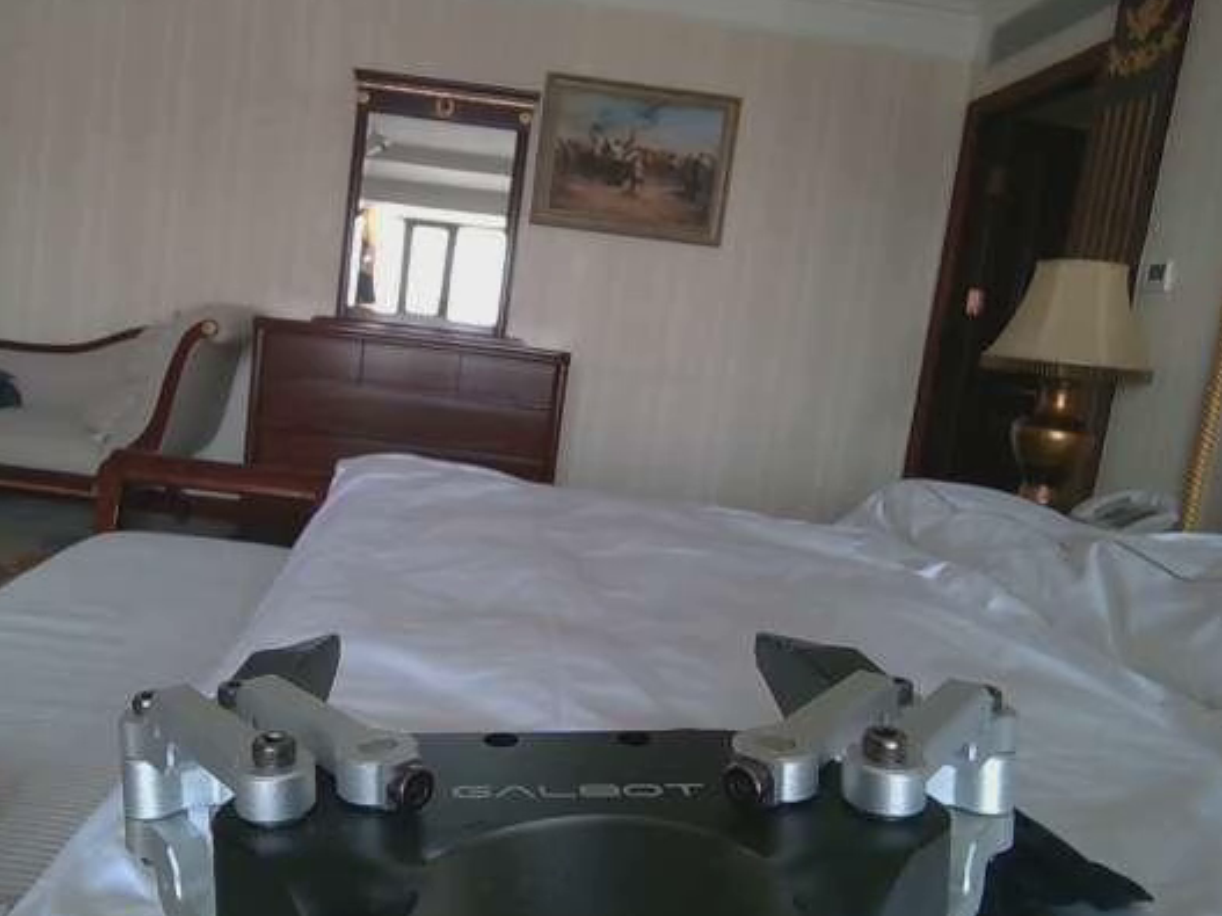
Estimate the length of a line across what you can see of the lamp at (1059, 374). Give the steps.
Physical size ≈ 56.8 cm
Edges: (1014, 449), (1125, 268)
Size in pixels = √((1125 − 1014)² + (449 − 268)²) = 212 px
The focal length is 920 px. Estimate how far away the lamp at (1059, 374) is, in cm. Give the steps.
Depth = focal length × physical size / size in pixels = 920 × 56.8 / 212 = 246.5 cm
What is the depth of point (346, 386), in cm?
329.0
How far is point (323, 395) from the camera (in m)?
3.290
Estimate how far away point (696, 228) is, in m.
3.740
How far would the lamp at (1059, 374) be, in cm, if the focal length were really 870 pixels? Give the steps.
Depth = focal length × physical size / size in pixels = 870 × 56.8 / 212 = 233.1 cm
